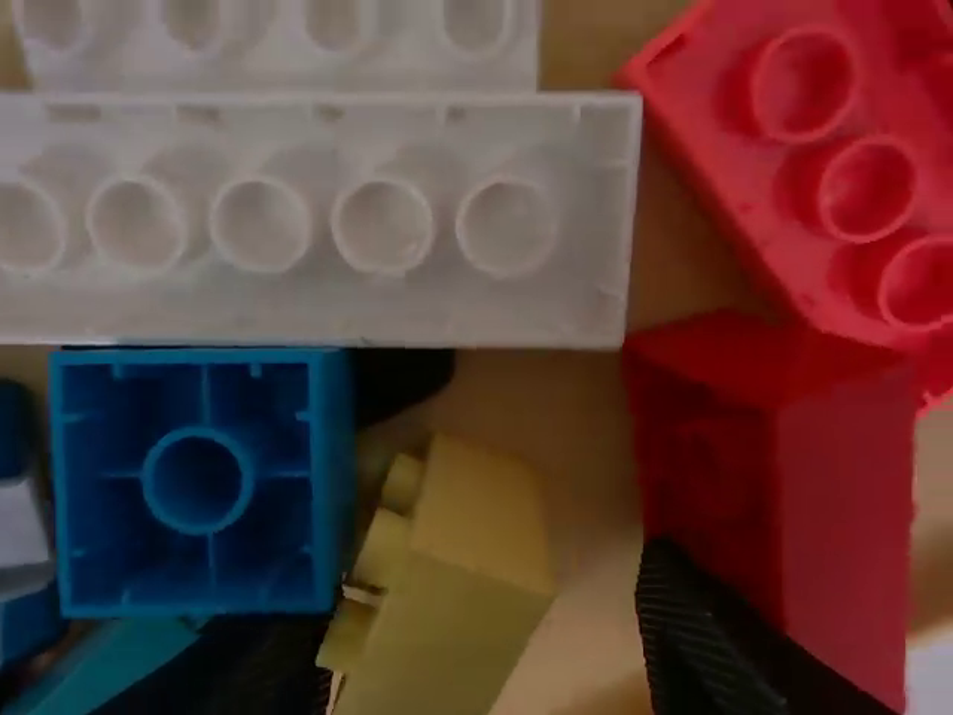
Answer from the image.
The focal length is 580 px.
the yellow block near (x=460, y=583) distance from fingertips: 2.7 cm
